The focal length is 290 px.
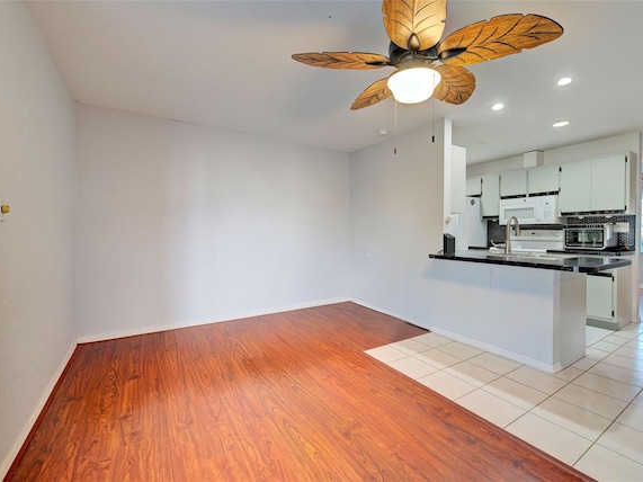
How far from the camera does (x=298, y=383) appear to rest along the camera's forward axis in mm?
2335

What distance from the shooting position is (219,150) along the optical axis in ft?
12.7

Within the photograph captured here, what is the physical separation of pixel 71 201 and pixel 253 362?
7.77ft

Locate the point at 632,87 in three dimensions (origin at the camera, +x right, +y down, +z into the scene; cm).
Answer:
(273, -135, 239)

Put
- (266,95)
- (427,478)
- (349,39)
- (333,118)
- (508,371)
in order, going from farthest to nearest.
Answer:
(333,118), (266,95), (508,371), (349,39), (427,478)

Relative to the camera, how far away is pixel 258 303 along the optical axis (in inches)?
165

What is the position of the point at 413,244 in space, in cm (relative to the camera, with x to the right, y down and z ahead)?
(122, 5, 374)

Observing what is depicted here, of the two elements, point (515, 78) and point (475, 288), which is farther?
point (475, 288)

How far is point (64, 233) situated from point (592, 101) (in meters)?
5.13

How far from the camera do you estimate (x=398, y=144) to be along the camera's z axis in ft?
12.9

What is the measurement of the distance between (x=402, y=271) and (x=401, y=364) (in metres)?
1.55

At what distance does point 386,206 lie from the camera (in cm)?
418

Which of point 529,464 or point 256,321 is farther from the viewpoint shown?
point 256,321

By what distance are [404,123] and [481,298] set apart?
2.19 meters

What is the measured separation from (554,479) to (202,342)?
3054 mm

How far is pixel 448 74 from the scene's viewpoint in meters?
1.71

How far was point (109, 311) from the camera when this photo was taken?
3.33m

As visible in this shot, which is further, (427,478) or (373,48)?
(373,48)

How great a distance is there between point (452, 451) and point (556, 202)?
411 cm

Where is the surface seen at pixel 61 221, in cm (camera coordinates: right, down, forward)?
(-223, -17, 261)

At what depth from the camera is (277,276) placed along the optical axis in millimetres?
4327

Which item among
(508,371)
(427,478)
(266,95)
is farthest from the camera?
(266,95)

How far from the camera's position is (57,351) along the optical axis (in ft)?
8.17
